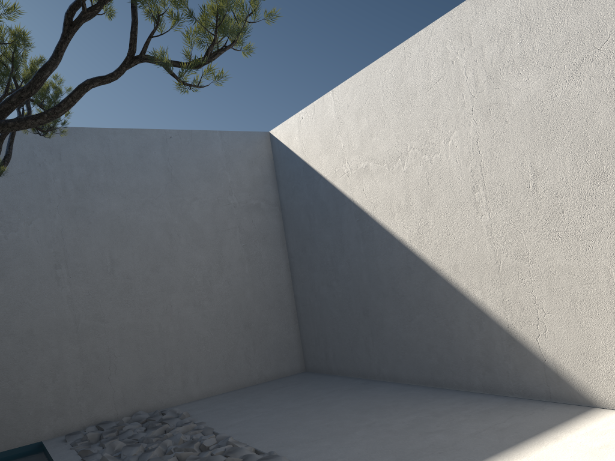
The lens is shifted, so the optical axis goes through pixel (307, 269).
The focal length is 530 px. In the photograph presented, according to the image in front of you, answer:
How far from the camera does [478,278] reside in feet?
12.5

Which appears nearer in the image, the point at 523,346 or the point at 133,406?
the point at 523,346

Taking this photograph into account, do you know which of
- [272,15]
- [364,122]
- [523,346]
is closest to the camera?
[272,15]

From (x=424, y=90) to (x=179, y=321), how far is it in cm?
313

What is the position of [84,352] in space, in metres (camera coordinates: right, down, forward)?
(-2.01, 0.76, 4.80)

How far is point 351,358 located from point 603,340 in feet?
8.28

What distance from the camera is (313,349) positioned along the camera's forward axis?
581 cm

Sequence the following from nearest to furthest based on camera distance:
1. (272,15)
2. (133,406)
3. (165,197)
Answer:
(272,15)
(133,406)
(165,197)

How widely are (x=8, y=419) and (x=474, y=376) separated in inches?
149

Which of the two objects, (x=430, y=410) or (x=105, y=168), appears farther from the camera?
(x=105, y=168)

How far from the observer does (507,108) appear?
11.4ft

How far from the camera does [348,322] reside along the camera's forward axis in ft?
17.1

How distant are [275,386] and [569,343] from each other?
295cm

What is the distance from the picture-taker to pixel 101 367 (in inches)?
191

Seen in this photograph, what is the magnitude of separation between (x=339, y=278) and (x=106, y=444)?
2.54 meters

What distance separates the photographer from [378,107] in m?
4.49

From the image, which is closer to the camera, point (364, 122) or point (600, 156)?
point (600, 156)

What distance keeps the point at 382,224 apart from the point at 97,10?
342 cm

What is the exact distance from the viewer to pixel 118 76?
4.77 ft

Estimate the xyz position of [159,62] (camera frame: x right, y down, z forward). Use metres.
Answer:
(-0.38, -0.52, 1.35)

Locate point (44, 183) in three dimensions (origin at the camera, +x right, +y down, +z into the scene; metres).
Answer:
(-2.36, -0.76, 4.75)

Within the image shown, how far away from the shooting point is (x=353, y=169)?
4.87 m

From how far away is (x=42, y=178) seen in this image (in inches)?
187
